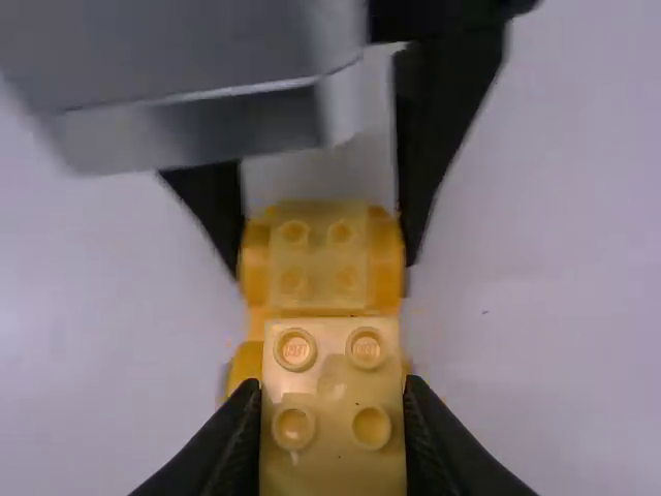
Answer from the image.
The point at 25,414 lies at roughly 0.148 meters from the camera.
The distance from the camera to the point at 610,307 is 0.158 meters.
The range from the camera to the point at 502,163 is 0.187 meters.
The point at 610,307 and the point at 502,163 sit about 0.076 meters from each other.
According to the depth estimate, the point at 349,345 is 0.090 meters from the camera.
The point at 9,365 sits 0.156 meters from the camera.
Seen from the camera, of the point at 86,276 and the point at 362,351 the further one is the point at 86,276.
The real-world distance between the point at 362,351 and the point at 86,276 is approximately 0.136 meters.
